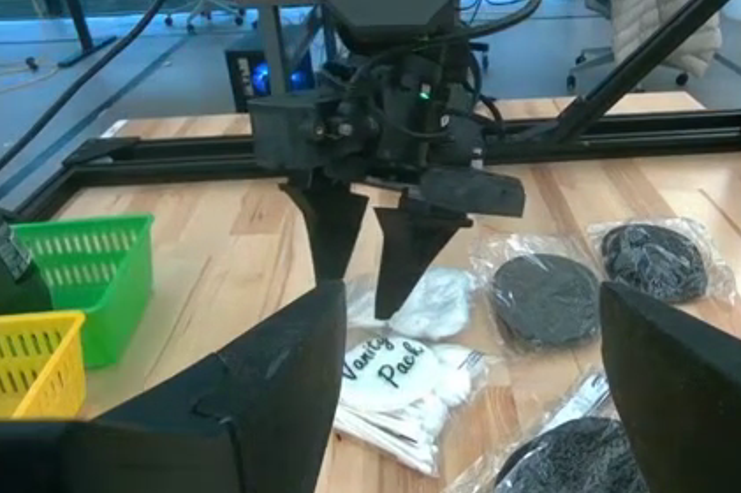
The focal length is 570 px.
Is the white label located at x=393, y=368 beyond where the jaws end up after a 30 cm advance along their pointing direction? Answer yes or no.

no

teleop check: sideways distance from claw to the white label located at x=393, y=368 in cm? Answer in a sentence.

In the left-right direction, the white label located at x=393, y=368 is displaced from the claw by 3.2 cm left.

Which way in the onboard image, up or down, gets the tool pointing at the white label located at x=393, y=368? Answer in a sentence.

To point right at the white label located at x=393, y=368, the image-frame shift for the gripper is down.

